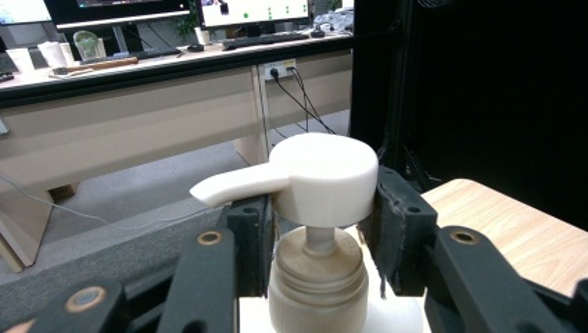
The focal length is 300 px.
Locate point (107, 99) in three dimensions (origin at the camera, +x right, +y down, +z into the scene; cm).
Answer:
(-76.0, -27.6, 122.0)

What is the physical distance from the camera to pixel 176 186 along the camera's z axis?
73.26 inches

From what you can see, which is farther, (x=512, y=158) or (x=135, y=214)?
(x=135, y=214)

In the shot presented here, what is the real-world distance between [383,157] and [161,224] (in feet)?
3.83

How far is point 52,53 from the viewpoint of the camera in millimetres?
1278

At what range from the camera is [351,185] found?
0.08m

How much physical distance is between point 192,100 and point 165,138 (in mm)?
214

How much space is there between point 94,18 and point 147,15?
0.23m

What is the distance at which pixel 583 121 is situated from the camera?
870mm

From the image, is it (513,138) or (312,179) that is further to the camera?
(513,138)

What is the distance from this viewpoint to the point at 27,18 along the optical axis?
321.7 cm

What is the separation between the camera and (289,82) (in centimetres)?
155.0

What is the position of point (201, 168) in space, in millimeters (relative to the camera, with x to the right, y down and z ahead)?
(-623, 11, 2038)

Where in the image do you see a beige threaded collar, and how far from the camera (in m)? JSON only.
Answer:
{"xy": [318, 282], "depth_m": 0.082}

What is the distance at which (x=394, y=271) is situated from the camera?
0.262ft

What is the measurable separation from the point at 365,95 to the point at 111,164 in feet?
3.83

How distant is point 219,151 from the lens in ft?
7.35

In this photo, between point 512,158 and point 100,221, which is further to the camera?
point 100,221
